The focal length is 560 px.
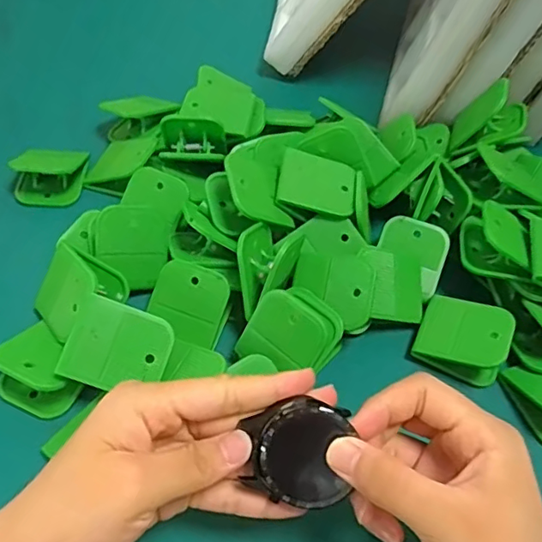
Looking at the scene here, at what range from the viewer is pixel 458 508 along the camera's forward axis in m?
0.209

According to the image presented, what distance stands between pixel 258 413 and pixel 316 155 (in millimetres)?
207

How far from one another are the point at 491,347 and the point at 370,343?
0.244 ft

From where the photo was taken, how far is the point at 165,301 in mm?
348

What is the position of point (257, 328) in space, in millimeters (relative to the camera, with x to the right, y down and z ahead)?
(-8, 34, 330)

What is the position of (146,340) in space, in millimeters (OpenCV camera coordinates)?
(-70, 39, 313)

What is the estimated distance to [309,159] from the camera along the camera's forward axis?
15.08 inches

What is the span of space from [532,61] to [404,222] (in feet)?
0.588

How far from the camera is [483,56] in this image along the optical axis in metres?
0.421

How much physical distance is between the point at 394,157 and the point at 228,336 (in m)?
0.186

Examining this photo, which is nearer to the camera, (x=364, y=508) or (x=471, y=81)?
(x=364, y=508)

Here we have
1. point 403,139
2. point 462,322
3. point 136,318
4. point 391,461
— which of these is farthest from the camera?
point 403,139

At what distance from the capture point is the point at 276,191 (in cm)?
37.0

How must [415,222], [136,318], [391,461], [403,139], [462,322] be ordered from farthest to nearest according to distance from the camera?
[403,139], [415,222], [462,322], [136,318], [391,461]

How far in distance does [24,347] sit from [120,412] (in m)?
0.127

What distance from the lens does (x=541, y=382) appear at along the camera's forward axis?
33.7 cm

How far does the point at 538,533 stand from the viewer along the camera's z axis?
21.5 centimetres

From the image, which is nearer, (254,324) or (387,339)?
(254,324)

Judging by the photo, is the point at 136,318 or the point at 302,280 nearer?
the point at 136,318

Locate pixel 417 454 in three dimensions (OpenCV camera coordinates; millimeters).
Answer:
(68, 86, 260)

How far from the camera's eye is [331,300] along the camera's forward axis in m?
0.351

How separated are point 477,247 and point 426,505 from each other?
21.5 cm

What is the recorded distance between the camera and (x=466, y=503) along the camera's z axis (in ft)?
0.688
